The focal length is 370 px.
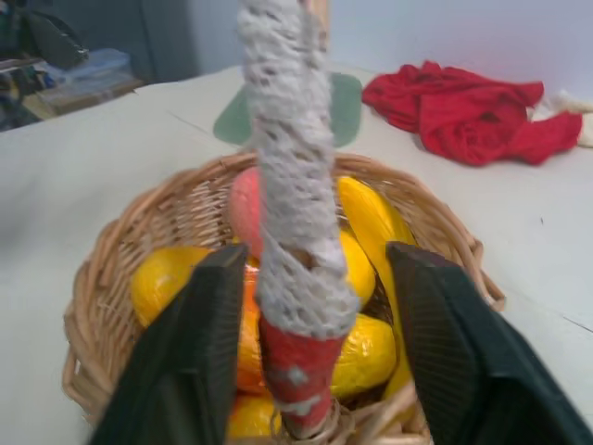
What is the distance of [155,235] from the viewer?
243 mm

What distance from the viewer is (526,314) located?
0.941ft

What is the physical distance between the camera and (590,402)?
0.232m

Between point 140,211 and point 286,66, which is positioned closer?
point 286,66

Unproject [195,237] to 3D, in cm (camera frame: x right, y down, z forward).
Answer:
(-7.0, 1.2, 27.0)

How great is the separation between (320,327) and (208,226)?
0.207 m

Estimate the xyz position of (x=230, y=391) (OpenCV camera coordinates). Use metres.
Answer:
(-0.012, 0.035, 0.074)

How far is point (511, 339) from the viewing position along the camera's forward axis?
0.062 meters

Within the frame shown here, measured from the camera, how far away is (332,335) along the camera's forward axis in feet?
0.272

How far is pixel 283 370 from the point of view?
8.9 cm

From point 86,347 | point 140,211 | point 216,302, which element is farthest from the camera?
point 140,211

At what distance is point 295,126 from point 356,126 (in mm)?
528

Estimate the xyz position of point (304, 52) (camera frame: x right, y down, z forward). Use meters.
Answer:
(0.003, -0.035, 0.077)

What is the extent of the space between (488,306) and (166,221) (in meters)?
0.222

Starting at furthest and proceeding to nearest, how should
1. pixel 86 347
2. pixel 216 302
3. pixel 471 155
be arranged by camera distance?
1. pixel 471 155
2. pixel 86 347
3. pixel 216 302

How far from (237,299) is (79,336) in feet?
0.404

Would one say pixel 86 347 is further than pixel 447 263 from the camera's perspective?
Yes

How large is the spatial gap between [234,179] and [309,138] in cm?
20.5

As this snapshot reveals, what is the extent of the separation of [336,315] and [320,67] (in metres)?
0.055

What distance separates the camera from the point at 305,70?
77mm

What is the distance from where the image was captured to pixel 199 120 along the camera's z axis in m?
0.627

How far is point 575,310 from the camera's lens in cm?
28.8

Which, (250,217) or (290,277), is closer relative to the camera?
(290,277)
